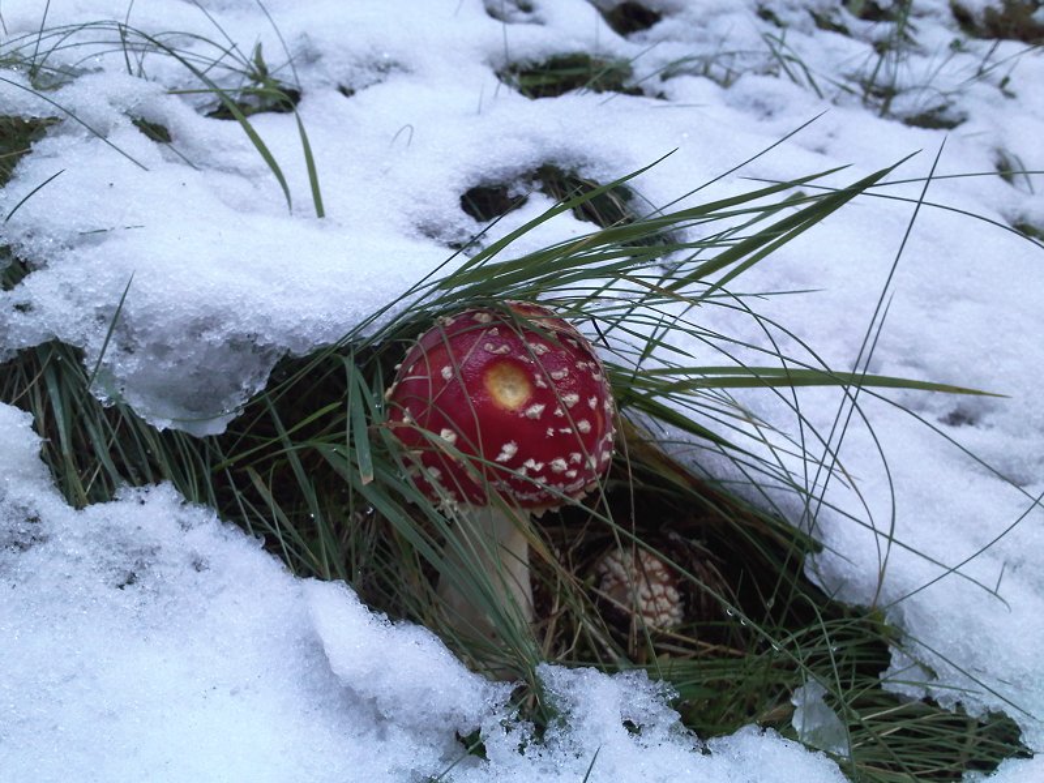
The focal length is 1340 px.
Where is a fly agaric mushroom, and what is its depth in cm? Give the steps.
Position in the image: (503, 432)
Edge pixels: (487, 633), (508, 302)
Span in the image = √((508 − 487)² + (633 − 302)²) = 332 px
Actual span ≈ 10.6 cm
Depth = focal length × actual span ÷ span in the image = 1340 × 10.6 ÷ 332 = 42.8 cm
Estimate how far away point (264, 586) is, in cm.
42.9
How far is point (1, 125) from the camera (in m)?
0.515
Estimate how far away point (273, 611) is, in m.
0.421
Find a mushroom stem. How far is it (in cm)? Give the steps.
Position in the image: (495, 561)
Edge pixels: (483, 634), (493, 504)
Span in the image = √((493 − 483)² + (634 − 504)²) = 130 px
Actual span ≈ 4.6 cm
Depth = focal length × actual span ÷ span in the image = 1340 × 4.6 ÷ 130 = 47.4 cm
